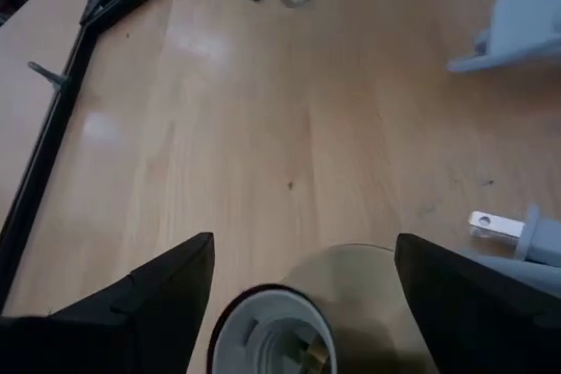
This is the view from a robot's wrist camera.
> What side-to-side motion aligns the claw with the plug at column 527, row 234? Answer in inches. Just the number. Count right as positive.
3.3
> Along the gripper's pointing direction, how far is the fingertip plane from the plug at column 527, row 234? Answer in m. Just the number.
0.018
